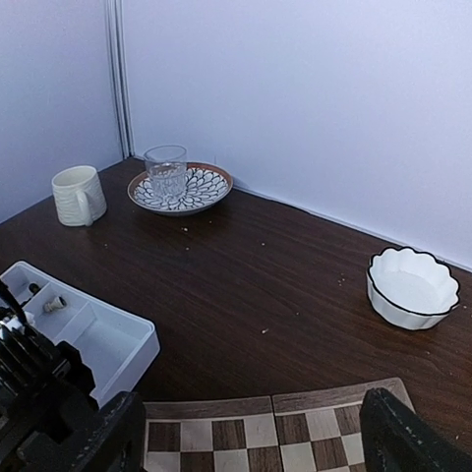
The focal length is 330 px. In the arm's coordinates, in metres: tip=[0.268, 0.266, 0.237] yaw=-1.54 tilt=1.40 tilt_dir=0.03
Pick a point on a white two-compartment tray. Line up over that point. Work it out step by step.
White two-compartment tray: at (117, 343)
Where the gripper would land: below the picture
Offset right in the picture ≈ -0.159 m
Offset up in the picture ≈ 0.188 m
Picture right, in the arm's axes = (cos(yaw), sin(yaw)) = (cos(-1.54), sin(-1.54)) = (0.031, -1.000)
Picture up, in the arm's axes = (-sin(yaw), cos(yaw)) = (1.000, 0.031)
Move = offset right × picture right + offset up × picture up = -0.159 × (0.031, -1.000) + 0.188 × (1.000, 0.031) = (0.183, 0.165) m
Goal = tip + move = (0.268, 0.266) + (0.183, 0.165) = (0.451, 0.431) m
Length of the move = √(0.183² + 0.165²) = 0.246 m
Lined up before the move (within 0.02 m)? 0.246 ≥ 0.02, so no
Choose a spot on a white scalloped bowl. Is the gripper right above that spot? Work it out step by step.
White scalloped bowl: at (412, 287)
Where the gripper would land: below the picture
Offset right in the picture ≈ 0.244 m
Offset up in the picture ≈ 0.286 m
Picture right, in the arm's axes = (cos(yaw), sin(yaw)) = (cos(-1.54), sin(-1.54)) = (0.031, -1.000)
Picture up, in the arm's axes = (-sin(yaw), cos(yaw)) = (1.000, 0.031)
Move = offset right × picture right + offset up × picture up = 0.244 × (0.031, -1.000) + 0.286 × (1.000, 0.031) = (0.294, -0.235) m
Goal = tip + move = (0.268, 0.266) + (0.294, -0.235) = (0.562, 0.031) m
Length of the move = √(0.294² + (-0.235)²) = 0.376 m
Lined up (within 0.02 m)? 0.376 ≥ 0.02, so no
